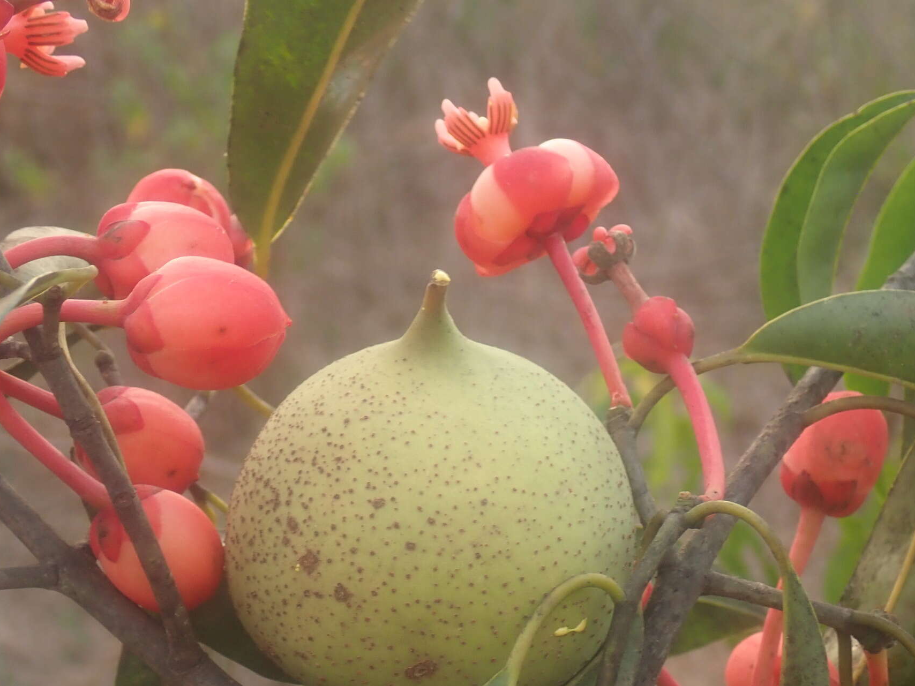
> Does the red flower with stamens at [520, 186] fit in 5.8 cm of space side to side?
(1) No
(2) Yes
2
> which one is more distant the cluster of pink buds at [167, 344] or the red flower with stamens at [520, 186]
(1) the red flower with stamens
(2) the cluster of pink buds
1
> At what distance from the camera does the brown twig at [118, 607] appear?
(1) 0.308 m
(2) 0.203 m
1
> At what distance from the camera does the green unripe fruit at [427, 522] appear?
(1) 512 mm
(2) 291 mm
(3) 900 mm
2
